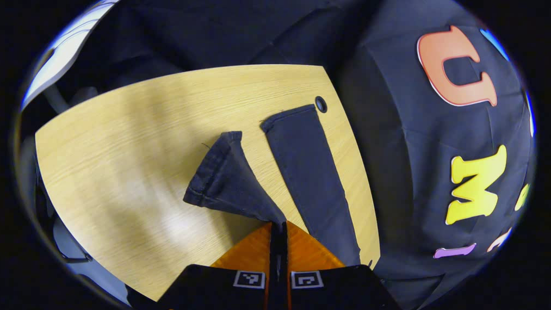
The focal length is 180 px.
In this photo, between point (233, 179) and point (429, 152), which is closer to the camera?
point (233, 179)

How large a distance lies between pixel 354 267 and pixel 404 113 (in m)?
0.546

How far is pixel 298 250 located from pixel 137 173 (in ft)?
0.687

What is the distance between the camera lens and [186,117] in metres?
0.227

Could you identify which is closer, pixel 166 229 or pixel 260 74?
pixel 166 229

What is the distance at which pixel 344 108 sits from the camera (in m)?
0.562

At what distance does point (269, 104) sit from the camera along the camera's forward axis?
1.107ft

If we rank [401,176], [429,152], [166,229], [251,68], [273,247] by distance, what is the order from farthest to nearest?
[401,176], [429,152], [251,68], [166,229], [273,247]

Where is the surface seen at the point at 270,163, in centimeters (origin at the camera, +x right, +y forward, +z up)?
(-0.9, 31.4, -1.7)

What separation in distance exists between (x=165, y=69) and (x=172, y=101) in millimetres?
634

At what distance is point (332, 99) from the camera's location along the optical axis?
1.708 feet

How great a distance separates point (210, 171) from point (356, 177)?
0.487 m

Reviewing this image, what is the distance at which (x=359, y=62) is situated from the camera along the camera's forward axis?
17.08 inches

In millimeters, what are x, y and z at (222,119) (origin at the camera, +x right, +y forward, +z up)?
(-86, 265, 64)

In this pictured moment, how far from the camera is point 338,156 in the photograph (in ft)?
1.551

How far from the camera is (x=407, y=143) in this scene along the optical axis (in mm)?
450

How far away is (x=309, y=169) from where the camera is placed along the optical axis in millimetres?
374

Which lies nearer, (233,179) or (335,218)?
(233,179)

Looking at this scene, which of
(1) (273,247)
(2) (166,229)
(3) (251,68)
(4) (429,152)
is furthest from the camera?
(4) (429,152)

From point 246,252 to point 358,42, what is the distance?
62.7 centimetres

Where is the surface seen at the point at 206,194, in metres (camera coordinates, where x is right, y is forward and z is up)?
(-0.084, 0.194, -0.055)

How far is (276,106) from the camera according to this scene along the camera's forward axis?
1.146ft

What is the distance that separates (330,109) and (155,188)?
0.494m
